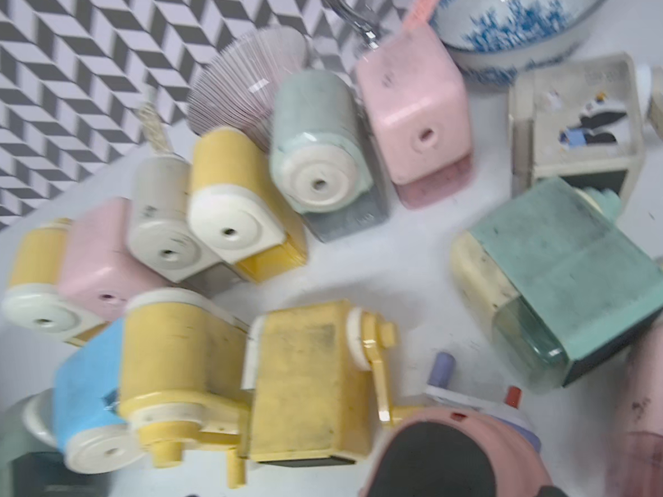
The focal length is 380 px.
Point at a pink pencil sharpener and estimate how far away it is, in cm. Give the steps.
Pixel: (410, 78)
Opposite edges: (373, 131), (466, 100)
Apparent size = √((466 - 373)² + (131 - 100)²) = 98 px
Real size ≈ 5.3 cm
Depth = focal length · real size / apparent size = 380 · 5.3 / 98 = 20.6 cm
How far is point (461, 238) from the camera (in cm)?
20.3
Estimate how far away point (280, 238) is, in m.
0.256
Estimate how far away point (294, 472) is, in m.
0.227
